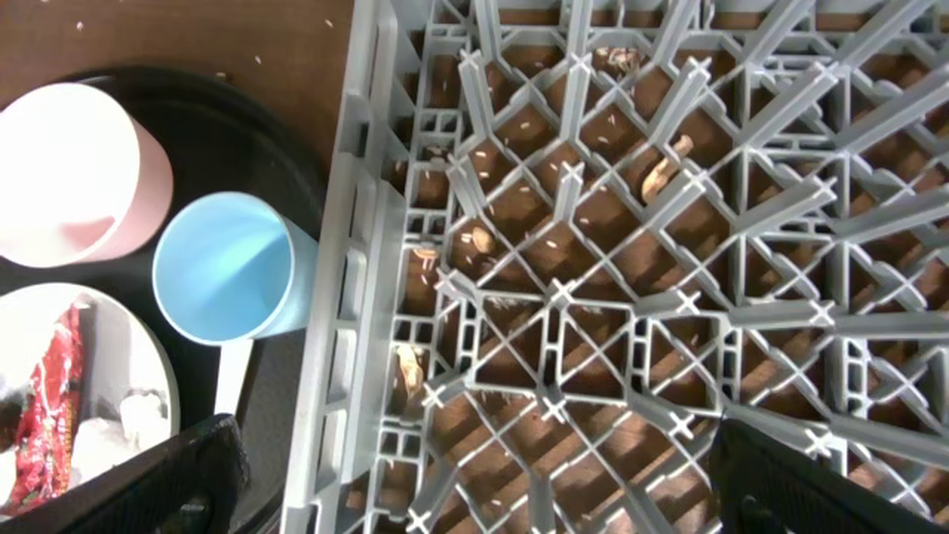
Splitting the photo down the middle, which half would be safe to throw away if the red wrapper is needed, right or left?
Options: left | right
right
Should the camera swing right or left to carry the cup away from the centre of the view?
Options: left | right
right
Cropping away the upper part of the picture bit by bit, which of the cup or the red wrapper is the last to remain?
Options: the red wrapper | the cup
the red wrapper
